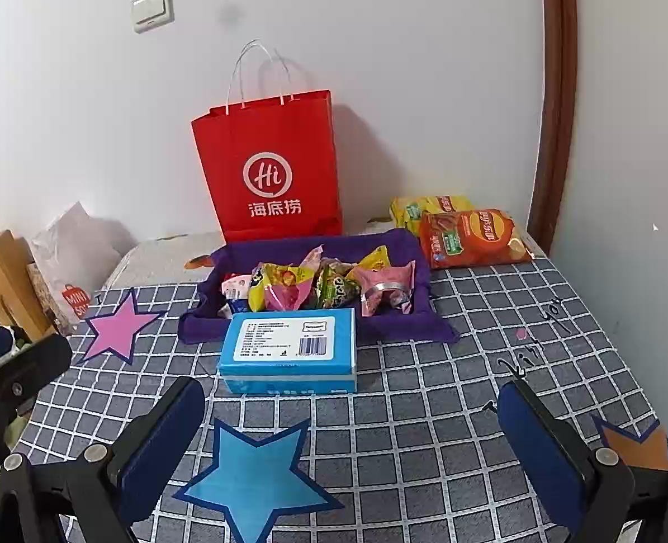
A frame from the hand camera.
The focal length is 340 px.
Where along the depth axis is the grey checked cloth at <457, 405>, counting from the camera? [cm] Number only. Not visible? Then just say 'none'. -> 35.1
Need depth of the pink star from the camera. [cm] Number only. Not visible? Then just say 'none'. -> 50.7
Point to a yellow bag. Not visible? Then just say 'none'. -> <429, 207>
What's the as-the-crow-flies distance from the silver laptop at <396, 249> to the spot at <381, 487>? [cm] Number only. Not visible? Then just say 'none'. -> none
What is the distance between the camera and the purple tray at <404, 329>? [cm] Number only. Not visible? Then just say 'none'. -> 43.4
